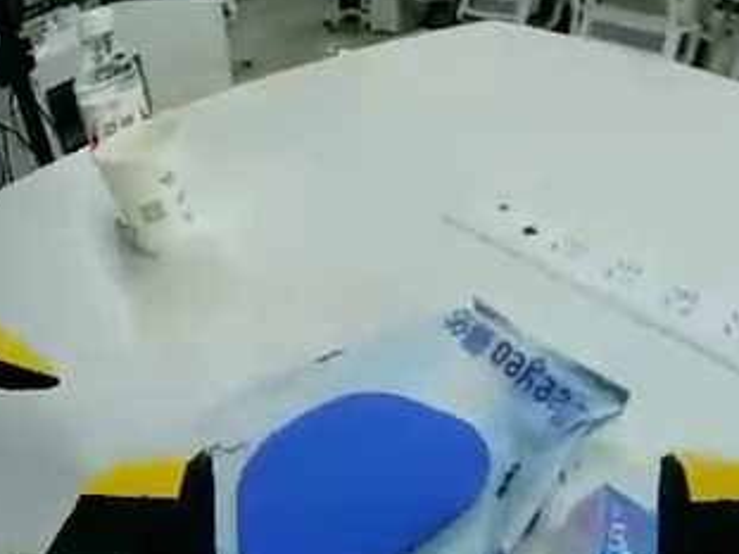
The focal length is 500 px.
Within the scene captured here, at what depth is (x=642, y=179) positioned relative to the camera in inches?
14.88

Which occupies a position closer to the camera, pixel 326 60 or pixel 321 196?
pixel 321 196

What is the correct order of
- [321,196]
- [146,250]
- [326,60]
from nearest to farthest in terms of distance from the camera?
1. [146,250]
2. [321,196]
3. [326,60]

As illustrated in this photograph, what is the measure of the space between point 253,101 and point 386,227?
0.37 m

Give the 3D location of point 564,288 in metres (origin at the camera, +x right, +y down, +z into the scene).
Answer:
(0.117, 0.008, 0.288)

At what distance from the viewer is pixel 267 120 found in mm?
555

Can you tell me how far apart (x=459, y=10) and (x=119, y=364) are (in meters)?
3.17

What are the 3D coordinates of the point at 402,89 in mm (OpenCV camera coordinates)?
(39, -234, 595)

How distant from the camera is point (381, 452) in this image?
20.0cm

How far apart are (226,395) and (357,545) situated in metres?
0.11

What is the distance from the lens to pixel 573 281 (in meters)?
0.29

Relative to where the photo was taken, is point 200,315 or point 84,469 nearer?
point 84,469

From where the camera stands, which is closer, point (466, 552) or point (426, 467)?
point (466, 552)

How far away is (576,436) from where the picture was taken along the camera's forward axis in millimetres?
189

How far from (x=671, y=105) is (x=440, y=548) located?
0.57m

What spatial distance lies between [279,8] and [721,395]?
5213mm

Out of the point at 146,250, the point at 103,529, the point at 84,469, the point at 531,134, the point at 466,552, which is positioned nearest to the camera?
the point at 103,529

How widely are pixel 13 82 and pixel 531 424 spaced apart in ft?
2.93

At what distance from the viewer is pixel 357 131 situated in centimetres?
50.0

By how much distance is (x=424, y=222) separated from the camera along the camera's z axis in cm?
35.6

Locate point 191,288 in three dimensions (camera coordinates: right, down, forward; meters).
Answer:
(-0.121, 0.009, 0.326)

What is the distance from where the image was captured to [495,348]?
23.3cm

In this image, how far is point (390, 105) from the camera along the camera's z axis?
0.55 metres
